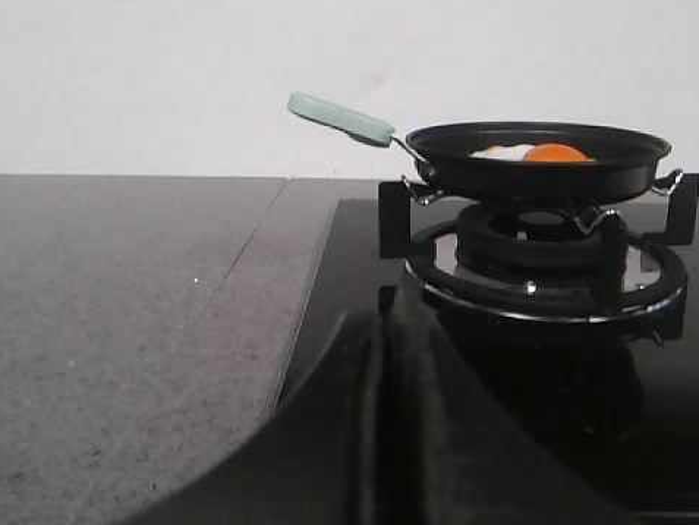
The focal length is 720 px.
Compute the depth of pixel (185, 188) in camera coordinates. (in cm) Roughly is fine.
It's about 70cm away.
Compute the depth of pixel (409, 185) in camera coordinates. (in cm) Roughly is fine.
It's about 44cm away.
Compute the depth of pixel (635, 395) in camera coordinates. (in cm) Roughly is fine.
It's about 33cm away.
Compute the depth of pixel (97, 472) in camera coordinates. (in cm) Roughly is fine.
It's about 29cm away.
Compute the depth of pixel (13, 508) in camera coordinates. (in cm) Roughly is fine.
It's about 27cm away.
